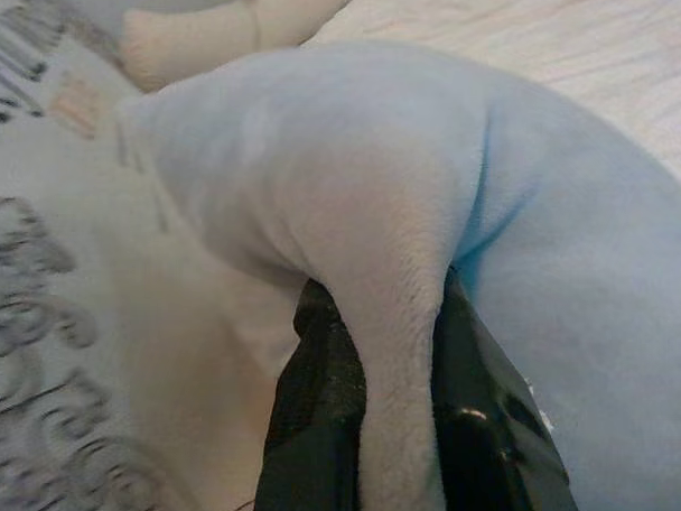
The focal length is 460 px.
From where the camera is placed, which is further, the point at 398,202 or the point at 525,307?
the point at 525,307

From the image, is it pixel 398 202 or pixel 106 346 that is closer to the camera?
pixel 398 202

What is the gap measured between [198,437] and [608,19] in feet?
1.831

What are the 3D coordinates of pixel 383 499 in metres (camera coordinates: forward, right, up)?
(0.056, 0.005, -0.030)

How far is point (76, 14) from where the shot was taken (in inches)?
33.81

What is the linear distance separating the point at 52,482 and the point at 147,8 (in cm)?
100.0

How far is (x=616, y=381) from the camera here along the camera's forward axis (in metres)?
0.085

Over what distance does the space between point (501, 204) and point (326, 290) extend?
0.047 metres

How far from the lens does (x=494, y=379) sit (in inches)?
2.32

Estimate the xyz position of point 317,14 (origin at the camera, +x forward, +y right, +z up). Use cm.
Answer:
(90.6, -4.6, 48.2)

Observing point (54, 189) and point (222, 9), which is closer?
point (54, 189)

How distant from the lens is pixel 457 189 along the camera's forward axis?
7.7cm

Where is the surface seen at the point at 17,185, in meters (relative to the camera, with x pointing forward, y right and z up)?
(0.260, -0.183, 0.040)

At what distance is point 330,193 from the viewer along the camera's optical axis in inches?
3.18

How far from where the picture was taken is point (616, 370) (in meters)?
0.086

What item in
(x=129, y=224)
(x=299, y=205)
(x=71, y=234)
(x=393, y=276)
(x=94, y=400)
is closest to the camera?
(x=393, y=276)

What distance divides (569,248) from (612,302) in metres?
0.015

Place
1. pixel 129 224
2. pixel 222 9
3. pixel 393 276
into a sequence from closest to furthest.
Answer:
pixel 393 276, pixel 129 224, pixel 222 9

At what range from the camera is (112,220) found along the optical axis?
1.042 ft

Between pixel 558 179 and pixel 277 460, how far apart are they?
0.092 meters

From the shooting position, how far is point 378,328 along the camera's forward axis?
6.4cm

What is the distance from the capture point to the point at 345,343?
65 mm

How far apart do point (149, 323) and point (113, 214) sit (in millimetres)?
110
